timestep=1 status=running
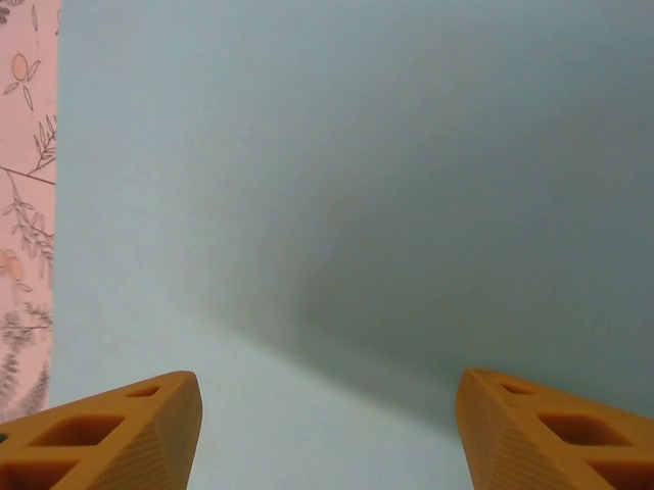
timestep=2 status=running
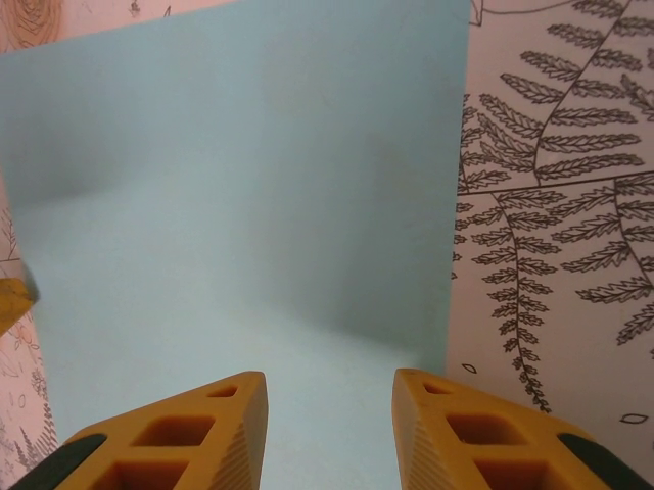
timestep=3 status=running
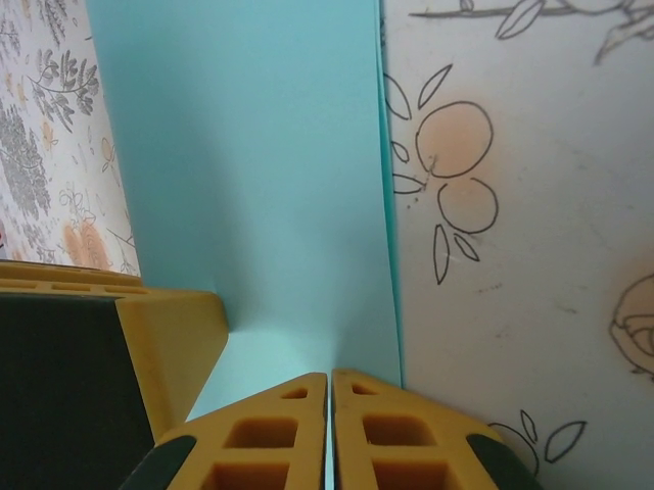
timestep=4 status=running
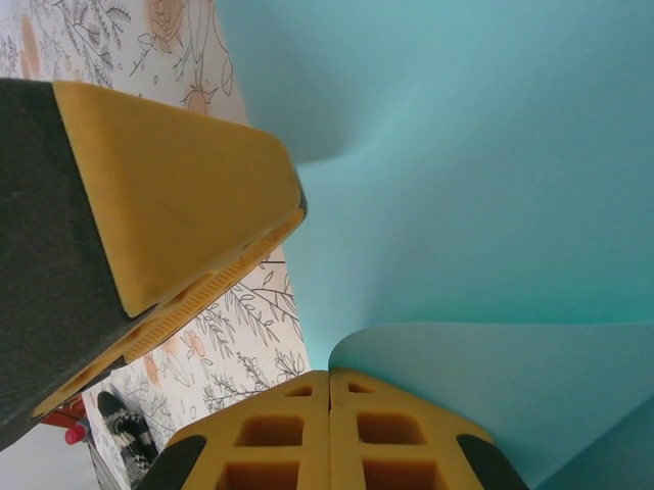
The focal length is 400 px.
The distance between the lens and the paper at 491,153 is 66 mm.
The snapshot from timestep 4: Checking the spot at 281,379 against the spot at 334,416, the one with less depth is the spot at 334,416.
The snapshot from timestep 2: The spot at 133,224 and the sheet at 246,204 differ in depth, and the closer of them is the sheet at 246,204.
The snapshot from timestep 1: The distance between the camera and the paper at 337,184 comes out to 101 mm.
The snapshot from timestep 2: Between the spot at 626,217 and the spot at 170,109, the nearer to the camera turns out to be the spot at 626,217.
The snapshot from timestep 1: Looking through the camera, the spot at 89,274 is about 143 mm away.
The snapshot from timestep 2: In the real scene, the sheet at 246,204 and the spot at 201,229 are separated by 21 mm, point to point.
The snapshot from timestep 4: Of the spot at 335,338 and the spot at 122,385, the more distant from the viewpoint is the spot at 122,385.
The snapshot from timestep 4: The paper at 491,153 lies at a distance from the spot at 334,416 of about 52 mm.
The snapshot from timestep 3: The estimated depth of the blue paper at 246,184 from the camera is 98 mm.
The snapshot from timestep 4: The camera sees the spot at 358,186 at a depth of 88 mm.
